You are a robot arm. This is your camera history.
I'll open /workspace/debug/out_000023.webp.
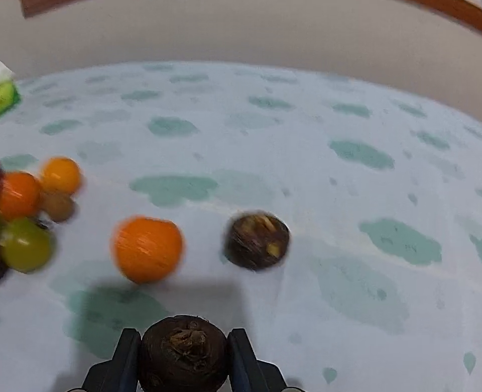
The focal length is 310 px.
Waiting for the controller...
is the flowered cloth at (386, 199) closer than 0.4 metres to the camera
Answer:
yes
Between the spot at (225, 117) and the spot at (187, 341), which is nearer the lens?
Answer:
spot at (187, 341)
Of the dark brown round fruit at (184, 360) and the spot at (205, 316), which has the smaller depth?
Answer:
dark brown round fruit at (184, 360)
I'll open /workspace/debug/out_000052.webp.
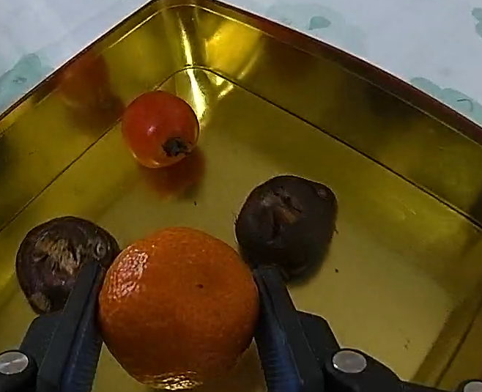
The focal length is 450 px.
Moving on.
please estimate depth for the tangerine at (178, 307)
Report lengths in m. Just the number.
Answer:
0.094
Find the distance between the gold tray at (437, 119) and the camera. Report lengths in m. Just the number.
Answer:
0.142
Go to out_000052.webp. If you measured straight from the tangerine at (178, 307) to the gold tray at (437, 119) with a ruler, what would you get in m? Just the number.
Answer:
0.106
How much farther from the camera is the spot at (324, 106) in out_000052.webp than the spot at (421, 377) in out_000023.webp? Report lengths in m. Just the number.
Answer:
0.055
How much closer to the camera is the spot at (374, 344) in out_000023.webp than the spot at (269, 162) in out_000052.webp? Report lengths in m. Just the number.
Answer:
0.048
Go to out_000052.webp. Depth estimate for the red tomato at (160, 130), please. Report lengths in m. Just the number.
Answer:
0.171
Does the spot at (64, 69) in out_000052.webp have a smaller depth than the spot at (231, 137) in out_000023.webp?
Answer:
yes
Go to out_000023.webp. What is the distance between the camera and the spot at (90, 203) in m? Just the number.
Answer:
0.222
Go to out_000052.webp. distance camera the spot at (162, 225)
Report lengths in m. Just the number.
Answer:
0.177
